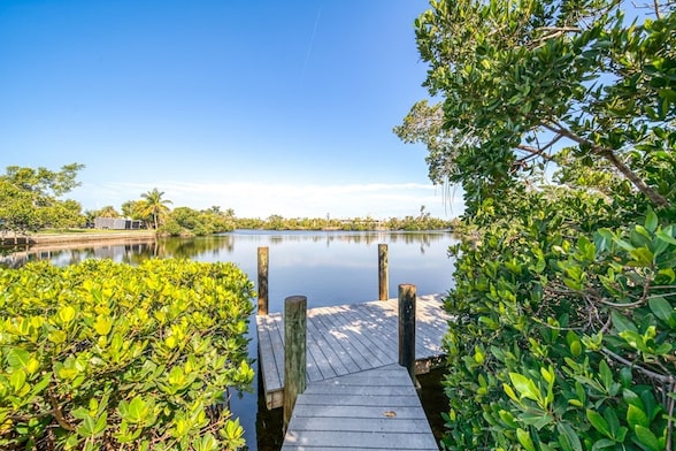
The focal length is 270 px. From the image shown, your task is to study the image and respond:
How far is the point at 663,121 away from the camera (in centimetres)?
102

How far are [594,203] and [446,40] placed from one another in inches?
64.1

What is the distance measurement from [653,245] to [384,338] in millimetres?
3538

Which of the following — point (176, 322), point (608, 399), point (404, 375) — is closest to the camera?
point (608, 399)

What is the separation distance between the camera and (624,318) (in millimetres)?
774

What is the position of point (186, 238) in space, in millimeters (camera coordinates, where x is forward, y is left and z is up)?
(32378, 18142, -1578)

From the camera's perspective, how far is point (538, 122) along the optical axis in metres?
1.36

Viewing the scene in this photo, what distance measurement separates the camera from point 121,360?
1.28 m

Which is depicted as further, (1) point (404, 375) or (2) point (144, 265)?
(2) point (144, 265)

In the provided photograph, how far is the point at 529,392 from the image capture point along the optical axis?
0.84 metres

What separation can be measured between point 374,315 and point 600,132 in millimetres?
4200

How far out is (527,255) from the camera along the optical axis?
4.79 feet

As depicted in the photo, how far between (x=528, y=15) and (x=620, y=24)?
76cm

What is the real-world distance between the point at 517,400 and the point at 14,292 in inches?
142

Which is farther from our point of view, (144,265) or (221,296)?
(144,265)

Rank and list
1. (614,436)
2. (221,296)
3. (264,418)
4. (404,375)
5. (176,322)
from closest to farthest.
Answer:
(614,436)
(176,322)
(221,296)
(404,375)
(264,418)

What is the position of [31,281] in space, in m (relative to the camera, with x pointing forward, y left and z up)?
(2.83, 3.18, -0.58)

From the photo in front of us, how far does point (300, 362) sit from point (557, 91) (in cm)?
279

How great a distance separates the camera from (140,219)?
124 ft

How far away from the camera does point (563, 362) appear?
111 centimetres

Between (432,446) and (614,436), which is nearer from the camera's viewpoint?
(614,436)

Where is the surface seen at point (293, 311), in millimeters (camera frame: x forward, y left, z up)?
(2591, 426, -823)

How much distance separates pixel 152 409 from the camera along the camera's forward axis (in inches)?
51.2
